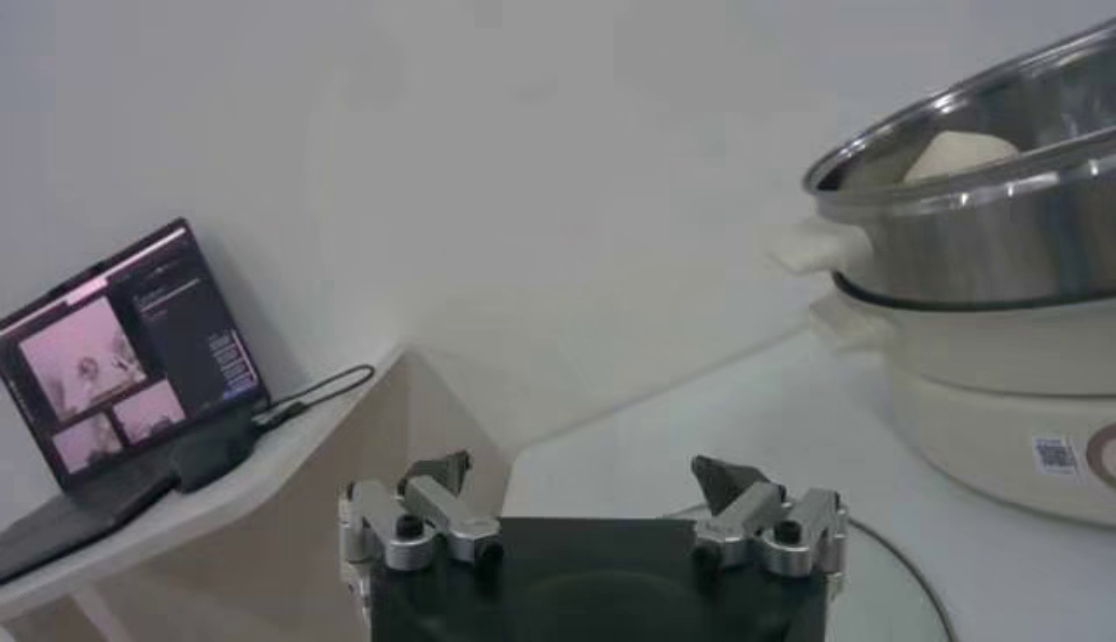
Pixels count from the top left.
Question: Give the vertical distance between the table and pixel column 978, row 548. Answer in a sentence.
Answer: Relative to the table, the height of pixel column 978, row 548 is 0.0 inches.

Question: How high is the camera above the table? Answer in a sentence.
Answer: The camera is 12.5 inches above the table.

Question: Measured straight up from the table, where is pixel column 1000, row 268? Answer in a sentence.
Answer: Pixel column 1000, row 268 is 6.8 inches above the table.

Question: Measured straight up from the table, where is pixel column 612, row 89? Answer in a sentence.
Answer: Relative to the table, the height of pixel column 612, row 89 is 13.9 inches.

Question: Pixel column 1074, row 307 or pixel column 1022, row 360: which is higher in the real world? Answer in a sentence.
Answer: The one that's higher is pixel column 1074, row 307.

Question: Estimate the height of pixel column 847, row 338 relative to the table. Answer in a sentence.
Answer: Relative to the table, the height of pixel column 847, row 338 is 5.0 inches.

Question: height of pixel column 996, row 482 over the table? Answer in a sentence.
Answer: Pixel column 996, row 482 is 1.0 inches above the table.

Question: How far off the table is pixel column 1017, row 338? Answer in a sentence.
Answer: Measured up from the table, pixel column 1017, row 338 is at 5.2 inches.

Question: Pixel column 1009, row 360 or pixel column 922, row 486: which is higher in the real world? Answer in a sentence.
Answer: Of pixel column 1009, row 360 and pixel column 922, row 486, pixel column 1009, row 360 is higher.

